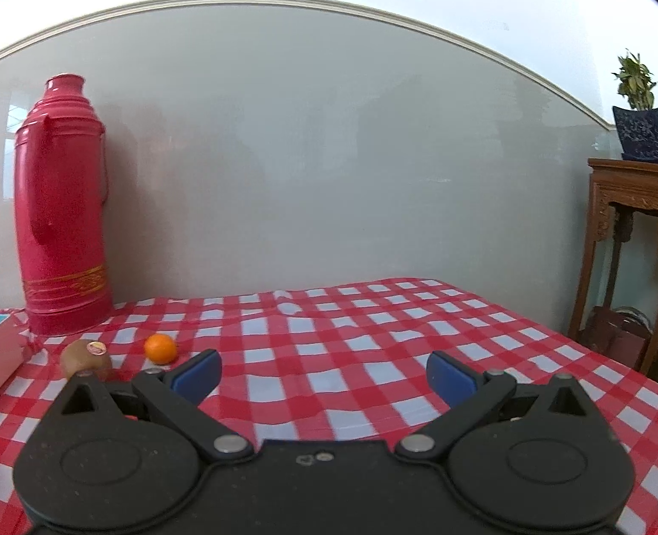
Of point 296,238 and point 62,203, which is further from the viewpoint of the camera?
point 296,238

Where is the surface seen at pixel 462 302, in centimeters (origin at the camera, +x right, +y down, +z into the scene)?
(21.9, 5.5, 48.7)

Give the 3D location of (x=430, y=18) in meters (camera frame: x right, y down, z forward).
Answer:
(0.237, -0.585, 0.546)

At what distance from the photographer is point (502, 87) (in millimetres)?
623

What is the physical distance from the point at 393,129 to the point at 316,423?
534mm

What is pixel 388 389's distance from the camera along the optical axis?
0.870 ft

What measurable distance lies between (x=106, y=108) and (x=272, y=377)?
52.1cm

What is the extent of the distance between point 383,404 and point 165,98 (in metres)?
0.55

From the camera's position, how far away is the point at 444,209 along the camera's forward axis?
24.76 inches

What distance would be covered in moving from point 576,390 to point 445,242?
607 millimetres

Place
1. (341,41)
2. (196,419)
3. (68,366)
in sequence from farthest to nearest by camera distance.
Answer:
1. (341,41)
2. (68,366)
3. (196,419)

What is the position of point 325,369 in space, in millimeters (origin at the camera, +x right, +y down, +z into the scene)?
(-3, 99, 297)

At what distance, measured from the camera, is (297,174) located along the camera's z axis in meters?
0.53

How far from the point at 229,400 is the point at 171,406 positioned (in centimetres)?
18.3

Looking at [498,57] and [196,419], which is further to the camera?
[498,57]

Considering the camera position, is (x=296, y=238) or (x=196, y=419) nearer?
(x=196, y=419)

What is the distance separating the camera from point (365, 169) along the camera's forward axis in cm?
56.4

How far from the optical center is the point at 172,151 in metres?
0.46

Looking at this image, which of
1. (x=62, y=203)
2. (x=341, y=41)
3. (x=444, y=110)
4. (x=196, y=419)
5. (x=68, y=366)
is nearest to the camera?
(x=196, y=419)

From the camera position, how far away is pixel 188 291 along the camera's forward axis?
0.51m

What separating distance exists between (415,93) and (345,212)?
292mm

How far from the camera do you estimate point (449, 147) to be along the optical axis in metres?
0.61

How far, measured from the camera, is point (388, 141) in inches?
22.27
